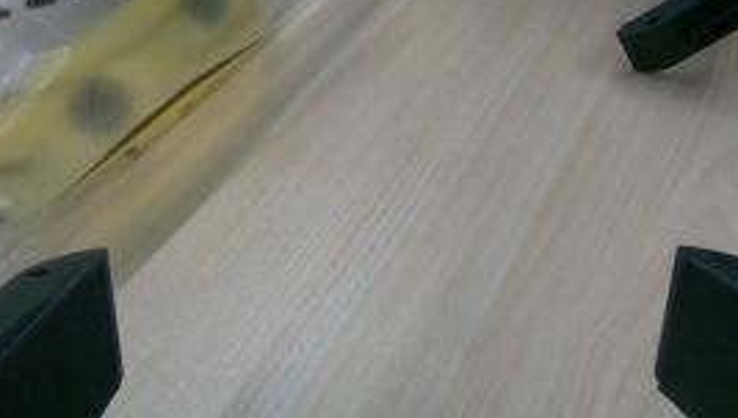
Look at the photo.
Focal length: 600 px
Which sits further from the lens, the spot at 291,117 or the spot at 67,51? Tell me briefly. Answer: The spot at 291,117 lies farther out.
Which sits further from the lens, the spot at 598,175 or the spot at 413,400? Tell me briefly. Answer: The spot at 598,175 lies farther out.
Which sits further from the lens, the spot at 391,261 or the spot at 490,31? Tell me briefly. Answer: The spot at 490,31 lies farther out.
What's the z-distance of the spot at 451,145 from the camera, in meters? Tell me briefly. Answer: 0.193 metres.
